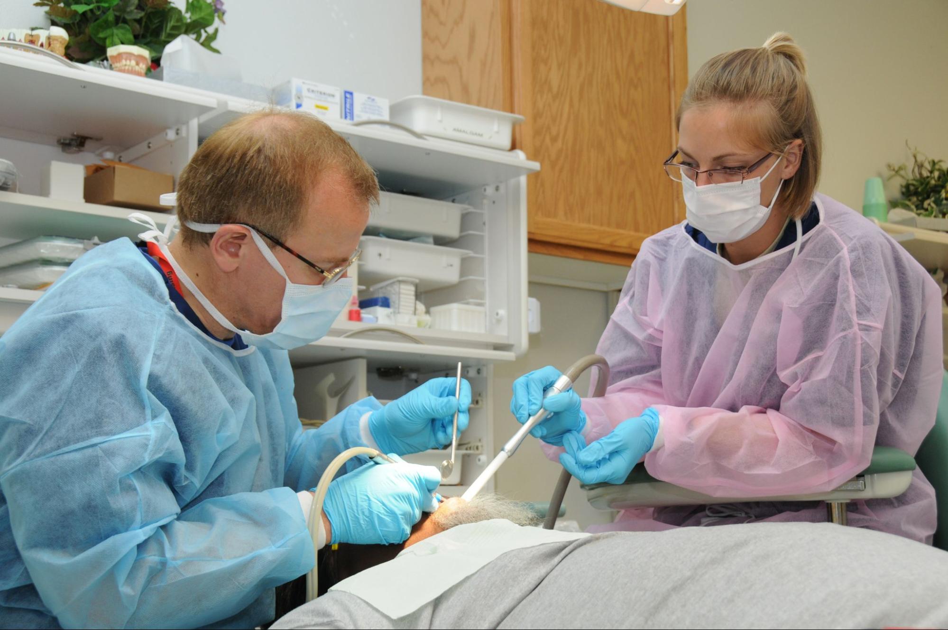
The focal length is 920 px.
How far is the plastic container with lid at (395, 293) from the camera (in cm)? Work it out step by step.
Endpoints: (370, 293), (416, 293)
Physical size: about 11.7 cm
Apparent size = 416 - 370 = 46 px
Depth = focal length * physical size / apparent size = 920 * 11.7 / 46 = 234.0 cm
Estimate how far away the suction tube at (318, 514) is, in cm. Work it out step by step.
Endpoints: (385, 455), (305, 600)
Physical size: about 21.7 cm
Apparent size = sqrt((385 - 305)^2 + (600 - 455)^2) = 166 px
Depth = focal length * physical size / apparent size = 920 * 21.7 / 166 = 120.3 cm
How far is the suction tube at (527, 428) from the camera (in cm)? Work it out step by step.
Endpoints: (606, 361), (543, 528)
Physical size: about 29.4 cm
Apparent size = sqrt((606 - 543)^2 + (528 - 361)^2) = 178 px
Depth = focal length * physical size / apparent size = 920 * 29.4 / 178 = 152.0 cm
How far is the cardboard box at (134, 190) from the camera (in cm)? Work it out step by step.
Endpoints: (83, 180), (173, 190)
Physical size: about 18.6 cm
Apparent size = sqrt((173 - 83)^2 + (190 - 180)^2) = 91 px
Depth = focal length * physical size / apparent size = 920 * 18.6 / 91 = 188.0 cm
